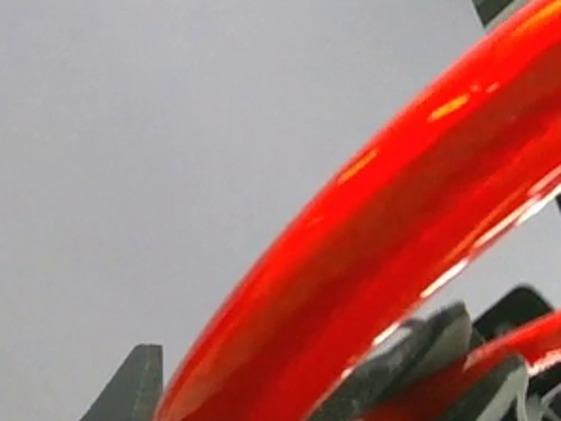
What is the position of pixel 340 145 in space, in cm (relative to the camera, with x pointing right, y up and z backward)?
(6.6, 7.4, -95.1)

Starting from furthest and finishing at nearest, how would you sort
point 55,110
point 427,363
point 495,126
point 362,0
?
1. point 362,0
2. point 55,110
3. point 427,363
4. point 495,126

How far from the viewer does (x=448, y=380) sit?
0.682 feet

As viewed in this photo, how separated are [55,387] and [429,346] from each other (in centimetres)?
73.4

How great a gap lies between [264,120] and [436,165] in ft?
2.90

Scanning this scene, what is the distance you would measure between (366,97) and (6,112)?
0.41m

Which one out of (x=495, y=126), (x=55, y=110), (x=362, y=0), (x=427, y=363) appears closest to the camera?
(x=495, y=126)

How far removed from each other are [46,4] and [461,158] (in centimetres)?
93.0

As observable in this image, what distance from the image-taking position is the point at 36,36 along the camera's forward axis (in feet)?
2.99

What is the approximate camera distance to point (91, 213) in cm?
89.5

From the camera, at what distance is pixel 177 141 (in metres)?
0.92

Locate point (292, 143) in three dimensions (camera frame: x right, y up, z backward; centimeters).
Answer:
(1.2, 7.6, -94.3)

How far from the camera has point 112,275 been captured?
0.89 meters

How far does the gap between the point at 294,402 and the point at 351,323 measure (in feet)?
0.04

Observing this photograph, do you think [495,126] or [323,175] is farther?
[323,175]

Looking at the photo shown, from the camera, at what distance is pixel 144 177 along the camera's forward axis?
0.91 m

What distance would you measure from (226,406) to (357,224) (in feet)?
0.07

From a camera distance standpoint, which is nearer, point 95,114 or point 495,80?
point 495,80

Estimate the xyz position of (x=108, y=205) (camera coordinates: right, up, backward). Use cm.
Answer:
(-19.3, 0.5, -90.0)

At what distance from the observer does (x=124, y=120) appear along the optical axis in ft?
3.00

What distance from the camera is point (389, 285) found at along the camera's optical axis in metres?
0.07

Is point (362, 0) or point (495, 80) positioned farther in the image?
point (362, 0)

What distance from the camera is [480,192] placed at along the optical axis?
0.06m
